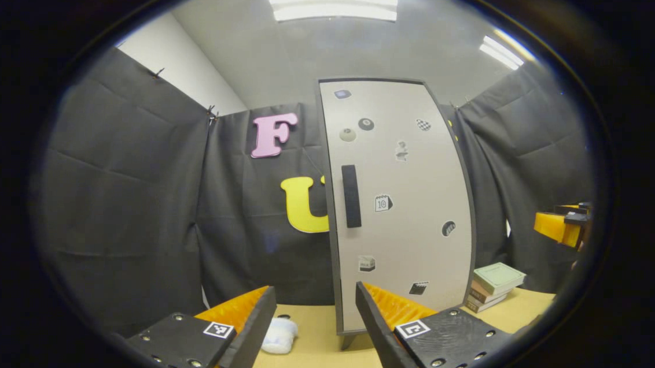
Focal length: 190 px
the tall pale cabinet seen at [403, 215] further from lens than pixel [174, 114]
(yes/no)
No
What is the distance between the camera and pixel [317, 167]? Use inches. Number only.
39.8
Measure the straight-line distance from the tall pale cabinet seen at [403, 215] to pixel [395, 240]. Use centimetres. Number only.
7.2
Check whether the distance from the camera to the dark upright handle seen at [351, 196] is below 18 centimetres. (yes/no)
No
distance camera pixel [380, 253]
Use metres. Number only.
0.399
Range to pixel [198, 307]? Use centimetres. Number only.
59.8
